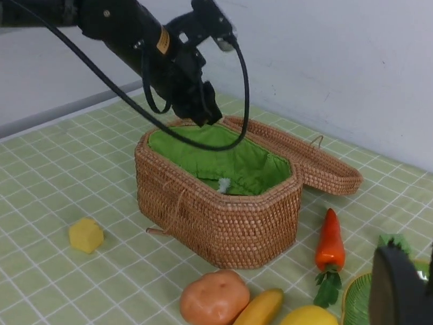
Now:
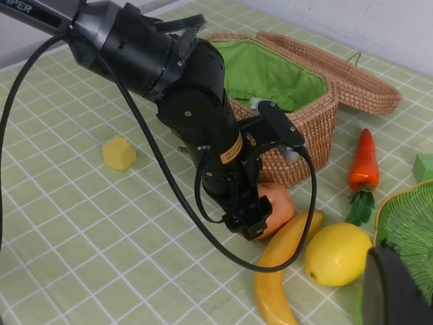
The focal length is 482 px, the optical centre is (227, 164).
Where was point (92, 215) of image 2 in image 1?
[56, 300]
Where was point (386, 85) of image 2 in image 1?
[348, 166]
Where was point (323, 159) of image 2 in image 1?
[290, 239]
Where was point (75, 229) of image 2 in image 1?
[37, 316]
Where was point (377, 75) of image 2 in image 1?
[339, 156]
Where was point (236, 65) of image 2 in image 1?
[205, 147]
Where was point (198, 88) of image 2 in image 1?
moved
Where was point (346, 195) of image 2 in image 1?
[313, 276]
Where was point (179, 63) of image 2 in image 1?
moved
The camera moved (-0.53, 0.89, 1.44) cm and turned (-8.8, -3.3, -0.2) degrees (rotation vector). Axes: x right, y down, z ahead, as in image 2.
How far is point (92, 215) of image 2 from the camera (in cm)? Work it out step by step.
Match in image 1: (56, 300)
Lens distortion: small
Without the rotation = (56, 300) rotated by (8.8, 3.3, 0.2) degrees = (91, 221)
Parallax in y = 221 − 215 = 6 px, too small to triangulate
Depth by eye ≈ 67.2 cm
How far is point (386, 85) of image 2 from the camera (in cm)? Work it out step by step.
Match in image 1: (348, 166)
Lens distortion: small
Without the rotation = (348, 166) rotated by (8.8, 3.3, 0.2) degrees = (380, 91)
Parallax in x = 380 − 386 = -6 px, too small to triangulate
Depth by eye ≈ 84.2 cm
